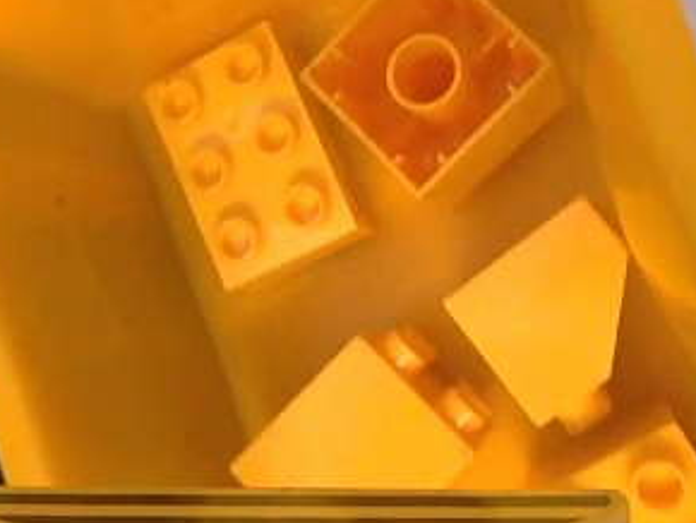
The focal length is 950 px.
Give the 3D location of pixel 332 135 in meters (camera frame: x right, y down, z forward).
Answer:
(-0.004, -0.027, 0.207)

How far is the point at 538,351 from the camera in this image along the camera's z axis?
173mm

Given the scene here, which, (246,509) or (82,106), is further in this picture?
(82,106)

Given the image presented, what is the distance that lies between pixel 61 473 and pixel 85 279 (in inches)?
1.69

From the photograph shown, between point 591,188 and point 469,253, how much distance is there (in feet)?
0.092

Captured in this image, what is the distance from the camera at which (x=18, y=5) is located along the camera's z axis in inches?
6.37

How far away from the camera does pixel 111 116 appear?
21.2 cm

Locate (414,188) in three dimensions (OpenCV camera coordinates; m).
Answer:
(0.011, -0.013, 0.169)

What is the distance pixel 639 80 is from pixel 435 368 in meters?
0.084

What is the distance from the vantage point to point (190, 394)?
0.657 feet

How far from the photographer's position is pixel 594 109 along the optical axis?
17.5 cm

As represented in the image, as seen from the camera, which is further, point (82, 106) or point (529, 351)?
point (82, 106)

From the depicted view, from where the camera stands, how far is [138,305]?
195mm

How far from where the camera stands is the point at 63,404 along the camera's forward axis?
16.0 cm

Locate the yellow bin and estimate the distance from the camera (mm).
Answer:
(30, 171), 177 mm

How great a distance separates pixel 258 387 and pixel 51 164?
2.70 inches

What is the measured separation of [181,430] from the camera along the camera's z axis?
0.191 meters

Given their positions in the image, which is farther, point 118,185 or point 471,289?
point 118,185
